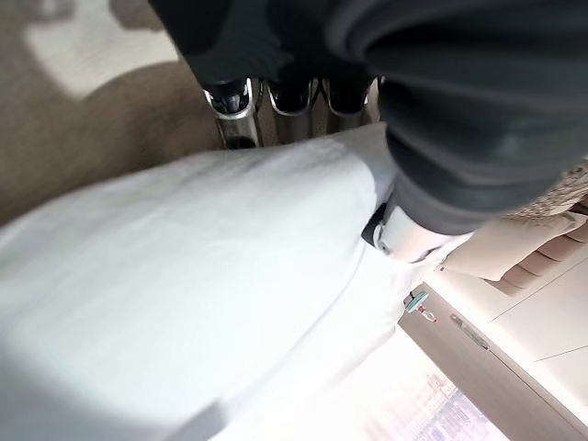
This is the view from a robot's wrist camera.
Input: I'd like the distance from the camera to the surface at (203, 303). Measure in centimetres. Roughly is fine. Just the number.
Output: 11
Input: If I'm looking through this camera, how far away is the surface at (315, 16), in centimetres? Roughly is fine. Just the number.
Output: 7
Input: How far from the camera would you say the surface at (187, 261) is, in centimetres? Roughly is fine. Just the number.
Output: 12
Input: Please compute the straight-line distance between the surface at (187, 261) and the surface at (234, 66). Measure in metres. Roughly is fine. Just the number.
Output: 0.07
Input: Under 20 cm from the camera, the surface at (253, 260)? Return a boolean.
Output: True
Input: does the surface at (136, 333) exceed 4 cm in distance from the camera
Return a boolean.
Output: True
